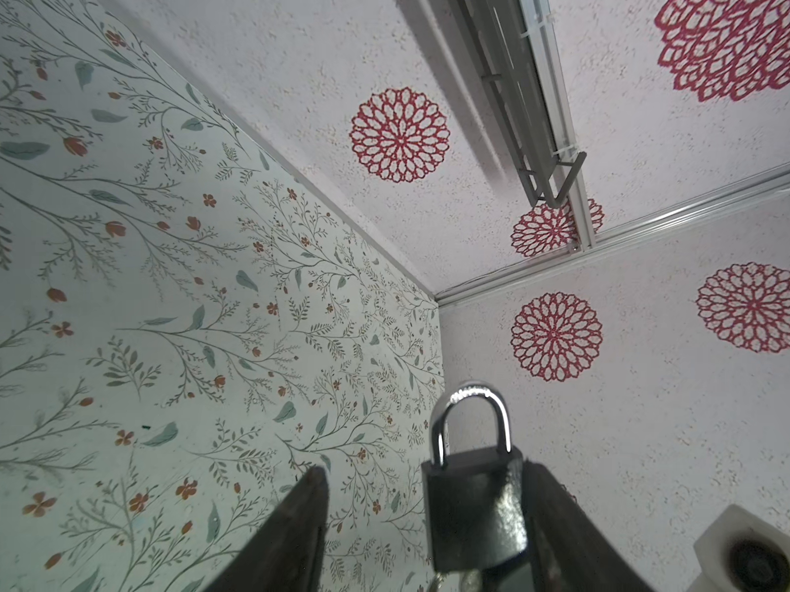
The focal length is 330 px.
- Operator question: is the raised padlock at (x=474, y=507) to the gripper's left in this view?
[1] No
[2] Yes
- 1
